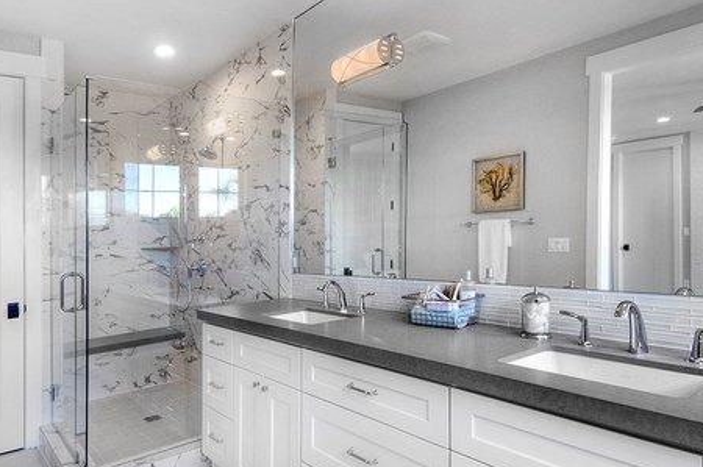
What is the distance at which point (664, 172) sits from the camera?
152 centimetres

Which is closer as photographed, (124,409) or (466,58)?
(466,58)

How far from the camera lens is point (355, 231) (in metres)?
2.56

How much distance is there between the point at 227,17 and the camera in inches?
111

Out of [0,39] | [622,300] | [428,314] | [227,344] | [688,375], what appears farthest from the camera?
[0,39]

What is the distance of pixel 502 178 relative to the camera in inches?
75.2

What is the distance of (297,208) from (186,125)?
1.58m

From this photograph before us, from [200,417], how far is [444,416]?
194 centimetres

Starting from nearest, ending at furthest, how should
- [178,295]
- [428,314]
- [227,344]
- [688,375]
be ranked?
[688,375] < [428,314] < [227,344] < [178,295]

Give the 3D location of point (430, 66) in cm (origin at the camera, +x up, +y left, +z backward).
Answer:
(75, -35, -220)

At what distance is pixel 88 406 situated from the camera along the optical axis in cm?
259

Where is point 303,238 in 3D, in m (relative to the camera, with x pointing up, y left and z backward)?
(-0.03, 0.29, -2.86)

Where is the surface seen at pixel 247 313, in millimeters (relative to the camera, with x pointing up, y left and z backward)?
(-386, 505, -2326)

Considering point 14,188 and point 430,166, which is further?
point 14,188

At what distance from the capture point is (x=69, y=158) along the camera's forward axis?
2.83m

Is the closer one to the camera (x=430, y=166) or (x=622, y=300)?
(x=622, y=300)

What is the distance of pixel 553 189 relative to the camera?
1.77 metres

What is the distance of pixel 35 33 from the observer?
9.66 ft

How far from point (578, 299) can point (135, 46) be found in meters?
3.08

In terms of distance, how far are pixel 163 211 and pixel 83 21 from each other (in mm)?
1415

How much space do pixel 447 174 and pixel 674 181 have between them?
32.6 inches

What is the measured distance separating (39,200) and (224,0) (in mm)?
1720

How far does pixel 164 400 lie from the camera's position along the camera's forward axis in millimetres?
3409
